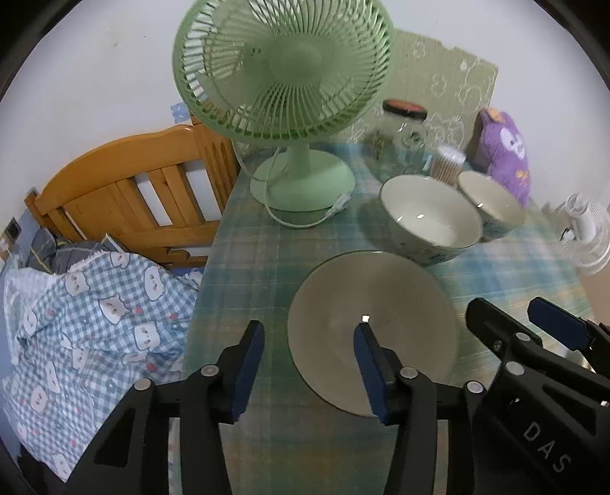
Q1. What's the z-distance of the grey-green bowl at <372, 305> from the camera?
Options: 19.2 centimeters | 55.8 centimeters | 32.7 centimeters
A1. 19.2 centimeters

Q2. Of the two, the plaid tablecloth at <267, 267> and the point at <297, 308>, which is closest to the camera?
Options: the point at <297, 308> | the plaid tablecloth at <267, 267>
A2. the point at <297, 308>

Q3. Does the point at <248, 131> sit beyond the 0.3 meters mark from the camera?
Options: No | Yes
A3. No

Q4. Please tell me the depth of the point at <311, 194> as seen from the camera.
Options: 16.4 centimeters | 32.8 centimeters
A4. 32.8 centimeters

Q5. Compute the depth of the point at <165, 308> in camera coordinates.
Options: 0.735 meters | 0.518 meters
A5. 0.518 meters

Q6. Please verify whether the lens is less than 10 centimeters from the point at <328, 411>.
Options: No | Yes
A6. No

